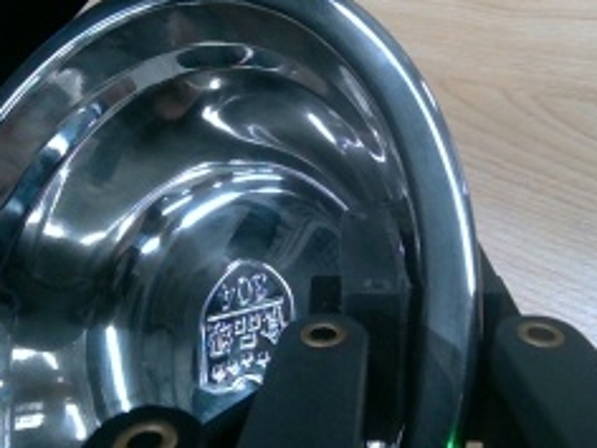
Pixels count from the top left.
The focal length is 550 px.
**How far into the scene is the point at x=479, y=89, counting from the camera, in inches? Tell me briefly.**
8.1 inches from the camera.

**The point at x=239, y=196 — depth, in inches? Tell me briefly.**
It's 5.8 inches away.

**what is distance of the point at x=190, y=155 to the camera
Use inches. Tell me briefly.**
I'd estimate 5.9 inches.

**Quick one: the point at x=102, y=163 nearer the lens than the point at x=514, y=145? Yes or no?**
yes

**Is it more than 6 inches from the camera to the point at x=451, y=380? Yes or no?**
no

**Camera-to-point at x=512, y=102 range, in inches? Tell me briefly.**
Estimated at 7.7 inches.

